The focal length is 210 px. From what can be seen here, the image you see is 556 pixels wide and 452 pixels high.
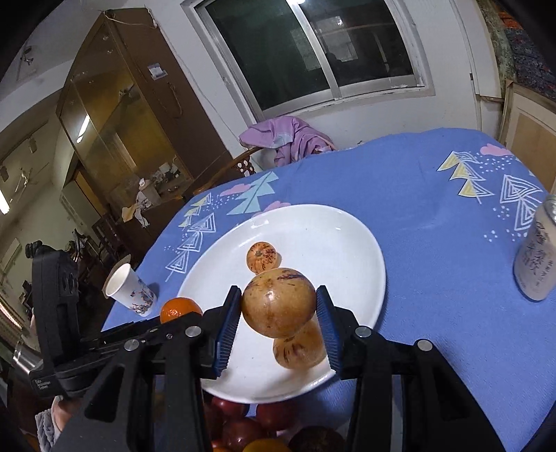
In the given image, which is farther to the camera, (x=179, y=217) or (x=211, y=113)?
(x=211, y=113)

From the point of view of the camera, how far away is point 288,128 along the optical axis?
911 mm

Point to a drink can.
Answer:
[537,254]

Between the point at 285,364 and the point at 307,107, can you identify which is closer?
the point at 285,364

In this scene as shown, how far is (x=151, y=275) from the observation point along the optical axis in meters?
0.413

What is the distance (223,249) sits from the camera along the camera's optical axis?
317mm

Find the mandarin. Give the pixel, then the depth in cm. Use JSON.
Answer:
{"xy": [179, 308], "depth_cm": 18.0}

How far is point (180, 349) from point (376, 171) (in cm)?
37.6

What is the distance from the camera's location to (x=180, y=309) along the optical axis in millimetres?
181

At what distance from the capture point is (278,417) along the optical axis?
122mm

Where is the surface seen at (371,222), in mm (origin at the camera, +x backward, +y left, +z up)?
(-265, -122, 20)

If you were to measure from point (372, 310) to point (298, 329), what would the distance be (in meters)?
0.076

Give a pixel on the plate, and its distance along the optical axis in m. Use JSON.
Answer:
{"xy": [341, 250], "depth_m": 0.240}

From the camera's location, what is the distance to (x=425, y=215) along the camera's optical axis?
0.752ft

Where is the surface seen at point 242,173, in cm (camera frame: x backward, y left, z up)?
(-112.4, 20.5, 34.8)

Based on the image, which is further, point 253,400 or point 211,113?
point 211,113

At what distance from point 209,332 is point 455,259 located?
238 mm

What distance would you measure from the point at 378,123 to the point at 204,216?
3.497 ft

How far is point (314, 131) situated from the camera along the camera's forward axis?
88.1 centimetres

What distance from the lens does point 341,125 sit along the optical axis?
3.504ft
